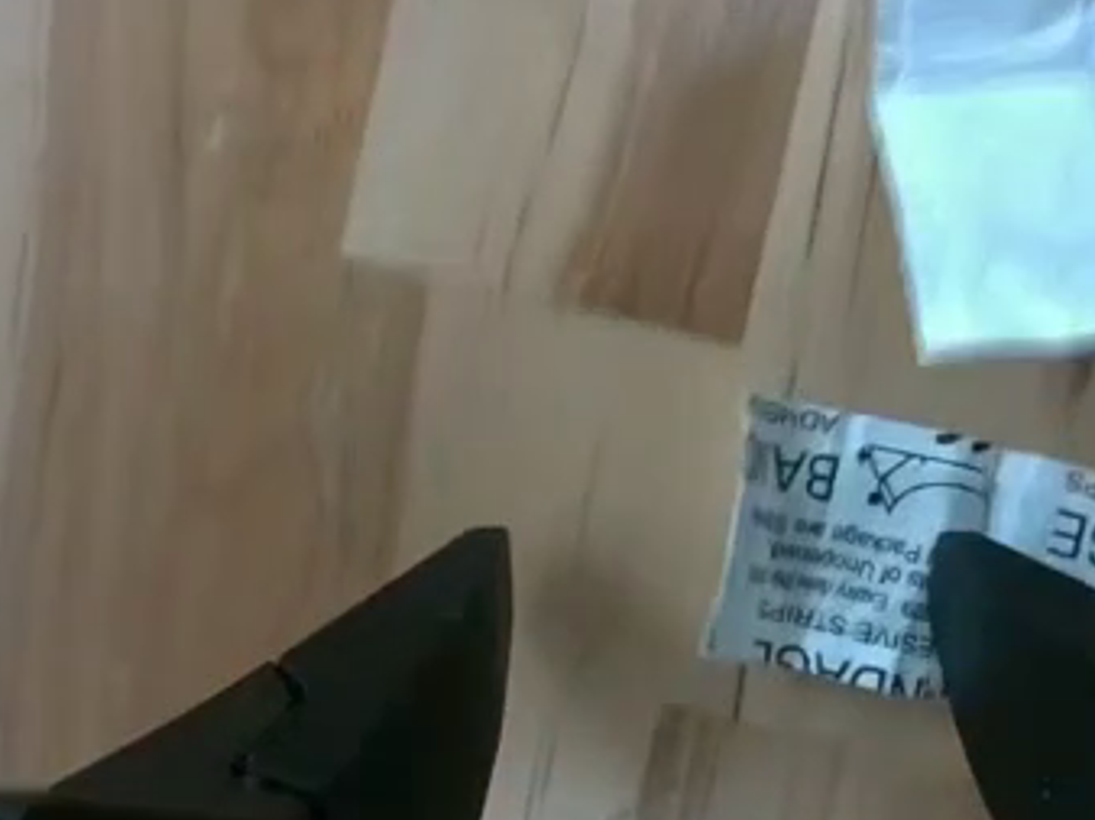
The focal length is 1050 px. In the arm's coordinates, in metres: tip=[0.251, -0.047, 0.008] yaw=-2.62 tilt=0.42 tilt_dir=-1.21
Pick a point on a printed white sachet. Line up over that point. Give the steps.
Printed white sachet: at (876, 539)
Spot straight below the gripper: (720, 592)
Error right in the image ≈ 0.017 m
Error up in the image ≈ 0.005 m
Image right, in the arm's axes = (cos(yaw), sin(yaw)) = (cos(-2.62), sin(-2.62)) = (-0.867, -0.498)
Image up, in the arm's axes = (-sin(yaw), cos(yaw)) = (0.498, -0.867)
Move = error right × image right + error up × image up = 0.017 × (-0.867, -0.498) + 0.005 × (0.498, -0.867) = (-0.012, -0.013) m
New position = tip + move = (0.251, -0.047) + (-0.012, -0.013) = (0.239, -0.060) m
Length of the move = √((-0.012)² + (-0.013)²) = 0.018 m
Lined up before the move (within 0.02 m)? 0.018 < 0.02, so yes
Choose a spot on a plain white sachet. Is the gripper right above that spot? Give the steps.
Plain white sachet: at (1028, 176)
Spot straight below the gripper: (720, 592)
Error right in the image ≈ 0.032 m
Error up in the image ≈ 0.043 m
Image right, in the arm's axes = (cos(yaw), sin(yaw)) = (cos(-2.62), sin(-2.62)) = (-0.867, -0.498)
Image up, in the arm's axes = (-sin(yaw), cos(yaw)) = (0.498, -0.867)
Move = error right × image right + error up × image up = 0.032 × (-0.867, -0.498) + 0.043 × (0.498, -0.867) = (-0.006, -0.053) m
New position = tip + move = (0.251, -0.047) + (-0.006, -0.053) = (0.245, -0.100) m
Length of the move = √((-0.006)² + (-0.053)²) = 0.053 m
Lined up (within 0.02 m)? 0.053 ≥ 0.02, so no
